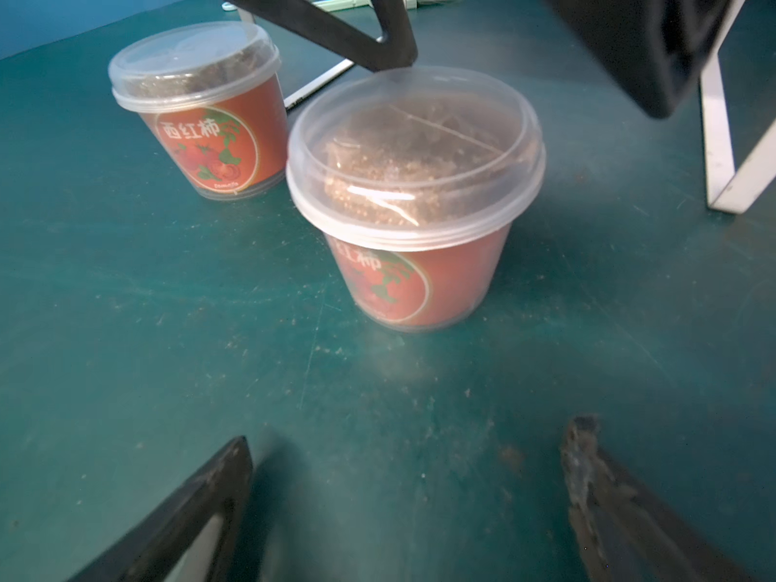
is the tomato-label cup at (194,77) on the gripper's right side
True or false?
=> False.
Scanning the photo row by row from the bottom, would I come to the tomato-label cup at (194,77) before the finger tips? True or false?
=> False.
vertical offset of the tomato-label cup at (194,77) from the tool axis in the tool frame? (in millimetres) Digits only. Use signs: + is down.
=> -97
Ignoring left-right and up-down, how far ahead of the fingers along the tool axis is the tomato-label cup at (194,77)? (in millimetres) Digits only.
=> 109
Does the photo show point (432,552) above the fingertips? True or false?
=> False.
